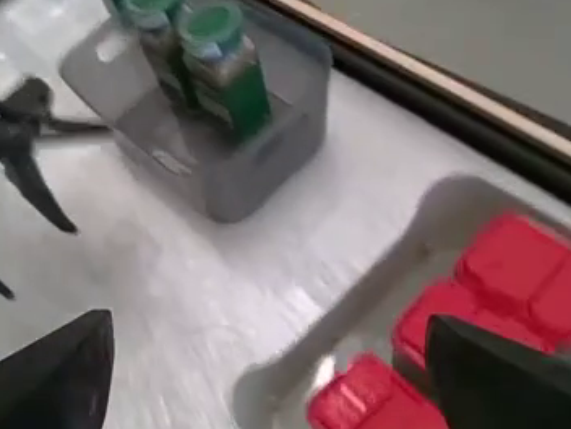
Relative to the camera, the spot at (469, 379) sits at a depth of 93 mm.
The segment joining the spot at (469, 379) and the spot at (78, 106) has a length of 495 mm.
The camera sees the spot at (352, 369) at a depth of 261 mm.
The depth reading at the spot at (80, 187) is 452 mm.
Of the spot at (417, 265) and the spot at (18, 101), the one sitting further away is the spot at (417, 265).
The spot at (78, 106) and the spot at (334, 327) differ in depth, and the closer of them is the spot at (334, 327).
